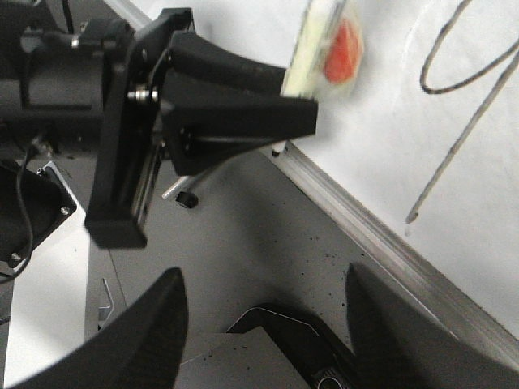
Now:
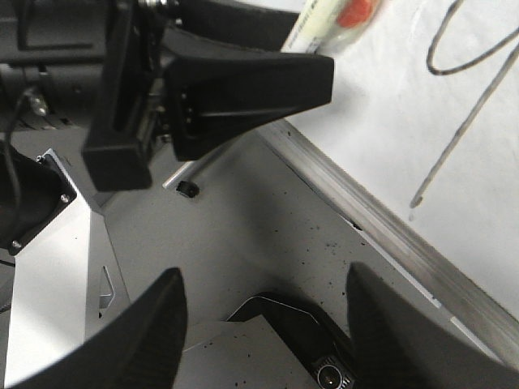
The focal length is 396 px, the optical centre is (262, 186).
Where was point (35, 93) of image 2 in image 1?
moved
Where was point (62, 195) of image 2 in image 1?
[62, 208]
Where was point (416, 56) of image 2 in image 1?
[410, 75]
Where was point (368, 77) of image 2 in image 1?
[363, 95]
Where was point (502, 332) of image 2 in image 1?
[498, 348]
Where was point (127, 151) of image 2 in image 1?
moved
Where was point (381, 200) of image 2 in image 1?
[377, 215]
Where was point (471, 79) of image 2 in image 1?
[464, 98]
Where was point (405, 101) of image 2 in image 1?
[399, 119]
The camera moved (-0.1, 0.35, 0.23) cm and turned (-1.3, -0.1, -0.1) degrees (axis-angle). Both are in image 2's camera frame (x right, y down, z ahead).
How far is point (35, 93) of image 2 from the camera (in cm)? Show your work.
Match in image 1: it moved, so can't triangulate
Estimated depth ≈ 16.4 cm
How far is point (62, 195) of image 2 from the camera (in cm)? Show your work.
Match in image 1: (62, 208)
Lens distortion: small
Without the rotation = (62, 208) rotated by (1.3, 0.1, 0.1) degrees = (63, 199)
Parallax in y = 199 − 195 = 4 px, too small to triangulate
Estimated depth ≈ 37.5 cm
